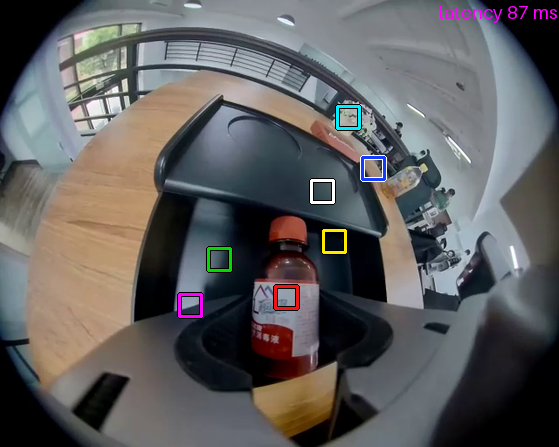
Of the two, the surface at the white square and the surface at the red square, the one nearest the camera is the surface at the red square.
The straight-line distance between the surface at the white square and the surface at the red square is 0.106m.
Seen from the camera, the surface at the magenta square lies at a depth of 0.094m.
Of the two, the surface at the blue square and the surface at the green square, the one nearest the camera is the surface at the green square.
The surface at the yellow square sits 0.198m from the camera.
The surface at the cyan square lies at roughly 0.450m from the camera.
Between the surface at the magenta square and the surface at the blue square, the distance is 0.808m.
